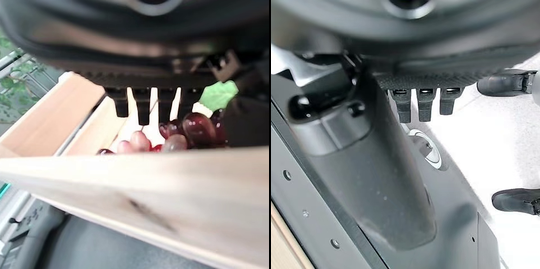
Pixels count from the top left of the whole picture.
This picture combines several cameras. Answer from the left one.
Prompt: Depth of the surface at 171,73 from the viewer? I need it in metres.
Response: 0.067 metres.

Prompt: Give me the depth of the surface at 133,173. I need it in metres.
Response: 0.060 metres.

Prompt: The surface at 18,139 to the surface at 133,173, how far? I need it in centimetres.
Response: 24.9 centimetres.

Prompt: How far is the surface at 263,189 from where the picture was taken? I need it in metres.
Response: 0.040 metres.

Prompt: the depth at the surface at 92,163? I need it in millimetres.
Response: 67 millimetres.

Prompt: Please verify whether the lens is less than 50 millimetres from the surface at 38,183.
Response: No.

